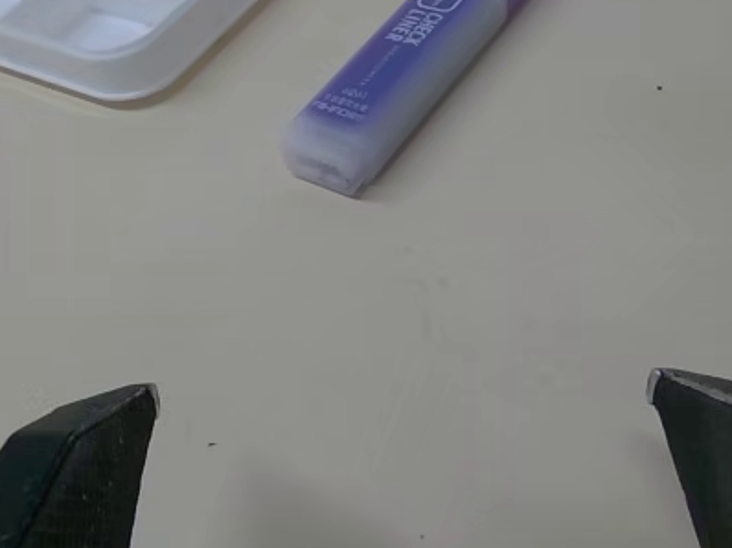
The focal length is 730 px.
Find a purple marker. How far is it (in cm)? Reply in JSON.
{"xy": [348, 133], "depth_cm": 18.0}
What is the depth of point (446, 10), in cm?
20.1
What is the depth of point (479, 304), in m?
0.162
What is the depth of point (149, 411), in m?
0.102
